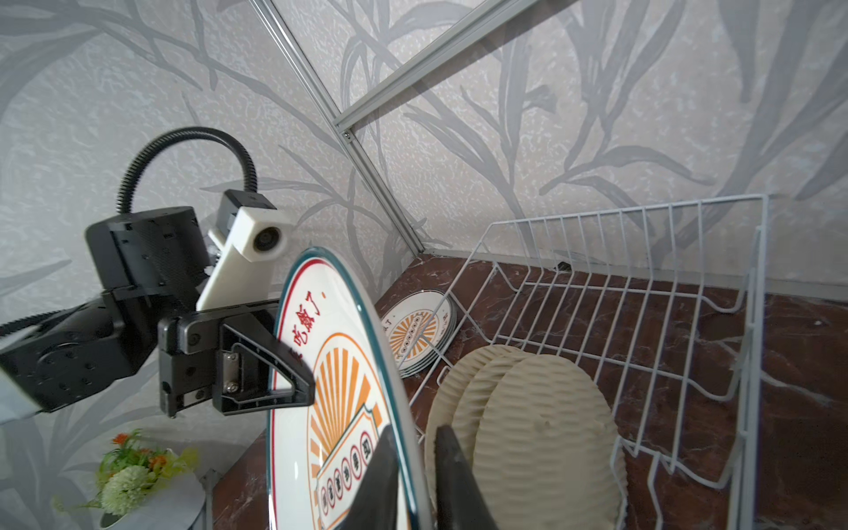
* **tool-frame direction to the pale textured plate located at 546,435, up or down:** Down
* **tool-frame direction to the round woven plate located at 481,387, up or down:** Down
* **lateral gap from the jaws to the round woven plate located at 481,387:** 5.7 cm to the right
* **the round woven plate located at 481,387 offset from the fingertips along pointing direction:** 12.7 cm
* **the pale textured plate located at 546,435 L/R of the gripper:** Right
